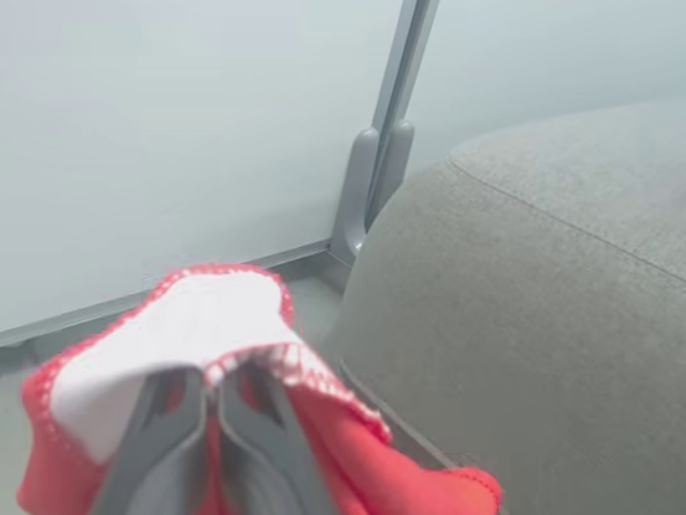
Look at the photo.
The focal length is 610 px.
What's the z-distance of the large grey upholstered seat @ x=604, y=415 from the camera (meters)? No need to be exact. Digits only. 0.42
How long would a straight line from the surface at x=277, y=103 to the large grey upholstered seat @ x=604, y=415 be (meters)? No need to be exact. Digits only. 0.46
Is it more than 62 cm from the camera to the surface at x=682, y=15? yes
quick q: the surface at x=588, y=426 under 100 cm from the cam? yes
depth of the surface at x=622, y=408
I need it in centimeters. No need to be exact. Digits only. 41
